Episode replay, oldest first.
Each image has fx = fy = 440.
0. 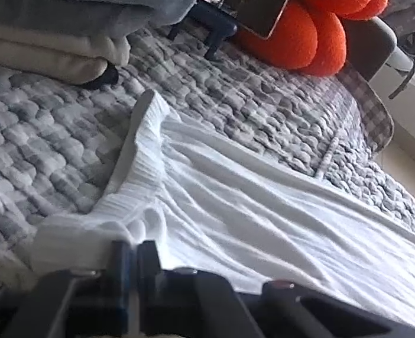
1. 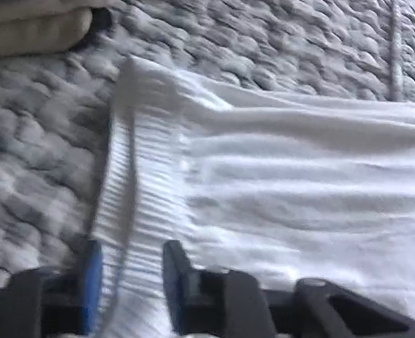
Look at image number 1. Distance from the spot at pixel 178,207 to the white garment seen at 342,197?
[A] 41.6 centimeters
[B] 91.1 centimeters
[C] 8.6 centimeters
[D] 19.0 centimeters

C

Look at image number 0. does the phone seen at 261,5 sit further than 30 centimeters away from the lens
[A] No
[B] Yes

B

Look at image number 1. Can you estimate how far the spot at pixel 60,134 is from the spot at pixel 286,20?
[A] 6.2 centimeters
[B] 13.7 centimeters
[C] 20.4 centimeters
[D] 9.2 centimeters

C

